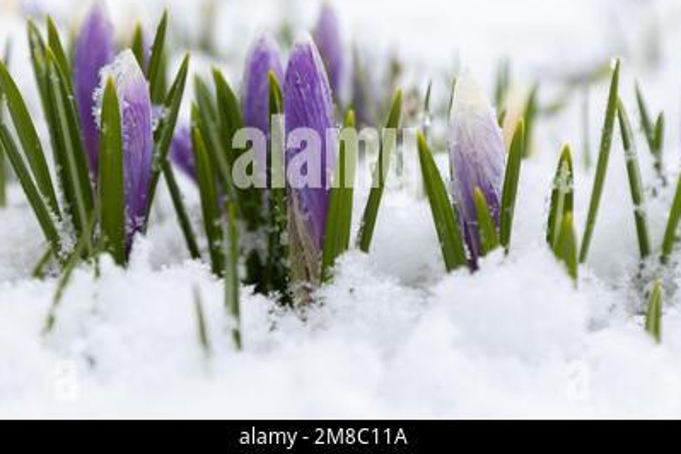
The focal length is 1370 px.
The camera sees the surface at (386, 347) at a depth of 0.320m.
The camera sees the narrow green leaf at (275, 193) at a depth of 0.347m.
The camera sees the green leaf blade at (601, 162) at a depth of 0.345m.
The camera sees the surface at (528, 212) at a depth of 0.363m.
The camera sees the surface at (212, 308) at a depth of 0.322m.
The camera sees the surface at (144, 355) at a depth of 0.308m.
